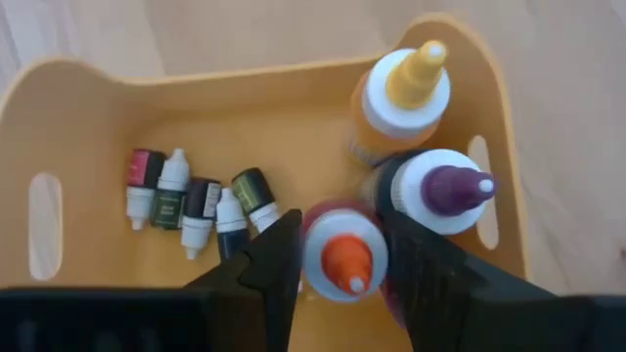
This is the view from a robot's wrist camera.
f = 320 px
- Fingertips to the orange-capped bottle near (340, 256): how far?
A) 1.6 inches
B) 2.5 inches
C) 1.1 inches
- C)
